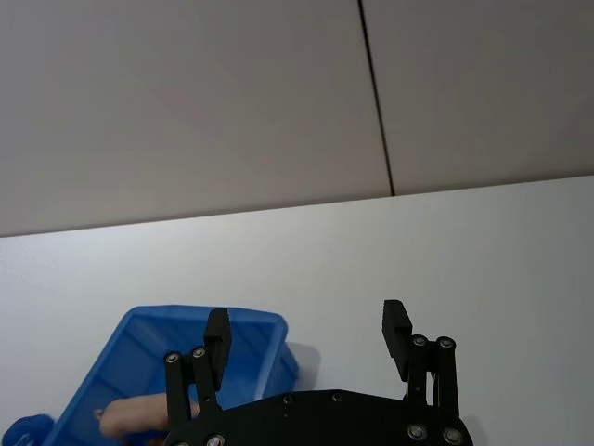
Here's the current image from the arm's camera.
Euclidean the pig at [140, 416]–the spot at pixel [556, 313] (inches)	14.4
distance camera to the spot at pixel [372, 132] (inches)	16.8
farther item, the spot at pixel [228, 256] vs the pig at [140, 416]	spot at pixel [228, 256]
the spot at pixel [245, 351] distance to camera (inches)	14.2
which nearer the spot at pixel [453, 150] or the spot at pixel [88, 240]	spot at pixel [453, 150]
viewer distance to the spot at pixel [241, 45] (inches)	15.3
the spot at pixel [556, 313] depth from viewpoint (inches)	12.2
